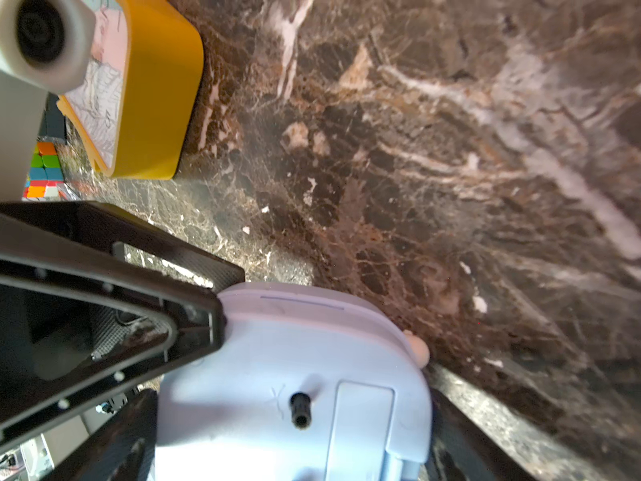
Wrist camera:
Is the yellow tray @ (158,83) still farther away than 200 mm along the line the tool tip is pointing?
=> no
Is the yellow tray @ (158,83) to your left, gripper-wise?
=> yes
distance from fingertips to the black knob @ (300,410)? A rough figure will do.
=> 0.02 m
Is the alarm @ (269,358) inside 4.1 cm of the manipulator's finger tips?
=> yes
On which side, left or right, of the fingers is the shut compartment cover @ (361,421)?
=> right
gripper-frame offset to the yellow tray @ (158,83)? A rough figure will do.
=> left by 0.07 m, then up by 0.10 m, then forward by 0.11 m
